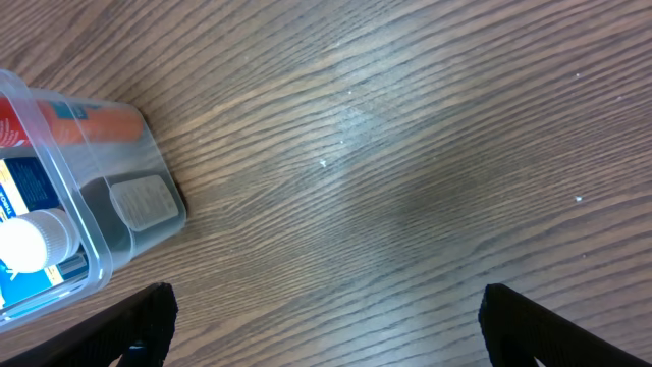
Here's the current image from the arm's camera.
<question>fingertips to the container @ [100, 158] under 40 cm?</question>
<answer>yep</answer>
